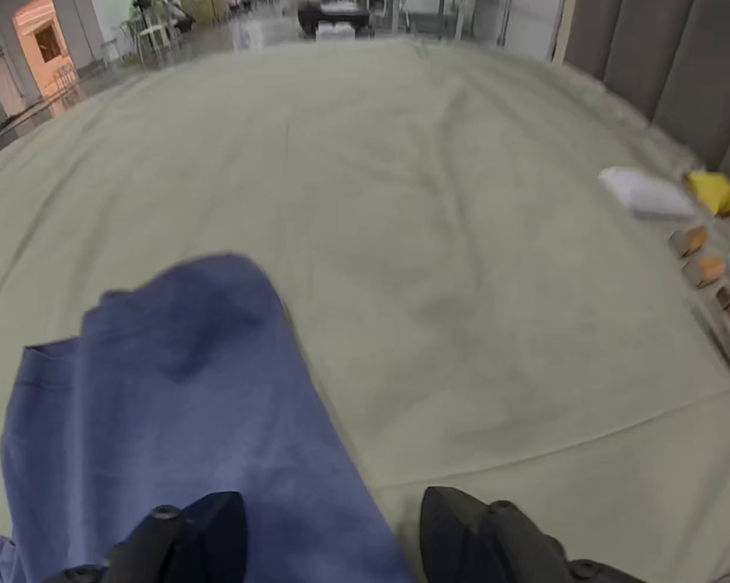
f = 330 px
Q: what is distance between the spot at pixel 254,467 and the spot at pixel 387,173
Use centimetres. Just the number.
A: 22.3
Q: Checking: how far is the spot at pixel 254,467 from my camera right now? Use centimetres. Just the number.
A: 14.7
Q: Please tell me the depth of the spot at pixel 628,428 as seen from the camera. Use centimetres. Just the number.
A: 13.4
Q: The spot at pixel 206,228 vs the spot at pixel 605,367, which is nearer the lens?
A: spot at pixel 605,367
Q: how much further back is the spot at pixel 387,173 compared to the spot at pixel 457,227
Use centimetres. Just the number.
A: 3.7
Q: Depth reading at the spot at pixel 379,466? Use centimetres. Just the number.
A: 12.1
